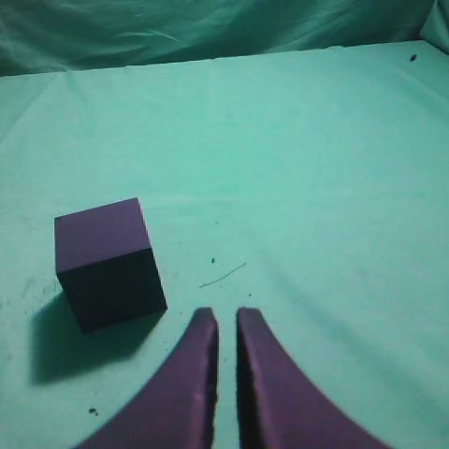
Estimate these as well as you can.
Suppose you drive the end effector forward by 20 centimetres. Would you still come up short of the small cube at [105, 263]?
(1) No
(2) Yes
(1)
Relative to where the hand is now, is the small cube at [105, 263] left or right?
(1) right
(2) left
(2)
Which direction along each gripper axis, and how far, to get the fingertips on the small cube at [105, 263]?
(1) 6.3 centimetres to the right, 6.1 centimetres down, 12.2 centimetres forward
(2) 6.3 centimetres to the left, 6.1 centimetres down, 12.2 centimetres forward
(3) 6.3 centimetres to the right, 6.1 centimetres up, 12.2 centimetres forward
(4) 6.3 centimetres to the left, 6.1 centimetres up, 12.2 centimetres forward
(2)
